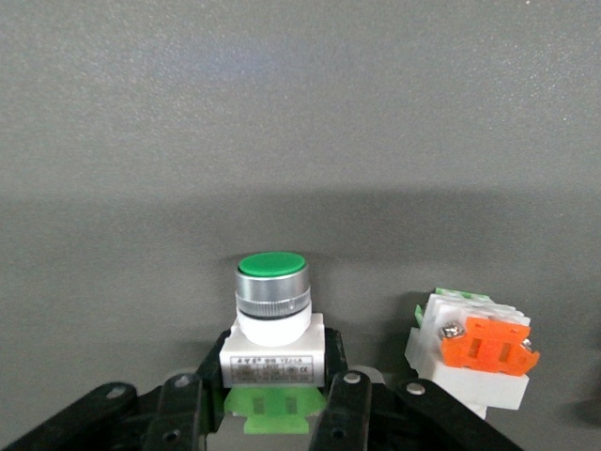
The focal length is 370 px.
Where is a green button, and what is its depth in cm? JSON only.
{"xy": [268, 263], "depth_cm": 13.5}
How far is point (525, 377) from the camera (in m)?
0.134
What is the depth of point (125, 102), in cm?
13.4
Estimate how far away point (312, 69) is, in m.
0.134
